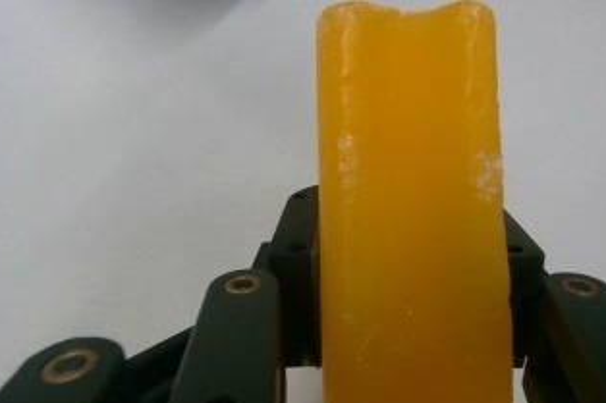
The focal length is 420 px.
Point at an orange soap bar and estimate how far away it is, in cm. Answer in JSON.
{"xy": [415, 313], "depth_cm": 7.5}
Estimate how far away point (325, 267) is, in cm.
7.8
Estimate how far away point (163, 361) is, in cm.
7.0
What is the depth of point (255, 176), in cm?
17.7
